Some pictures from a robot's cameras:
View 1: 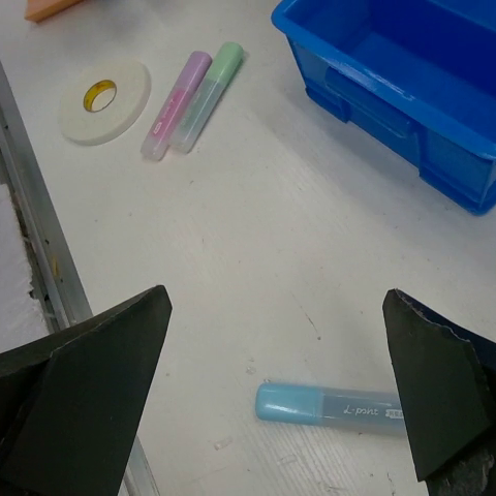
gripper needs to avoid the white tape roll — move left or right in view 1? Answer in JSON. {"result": "right"}
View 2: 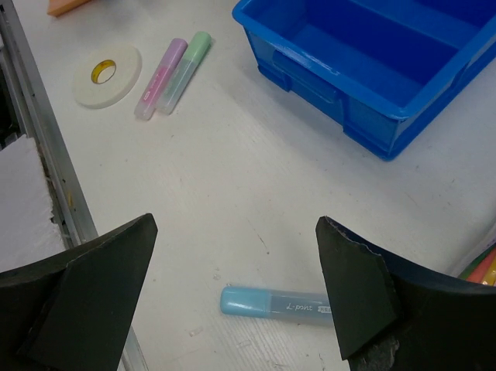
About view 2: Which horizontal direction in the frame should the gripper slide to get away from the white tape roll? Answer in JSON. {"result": "right"}
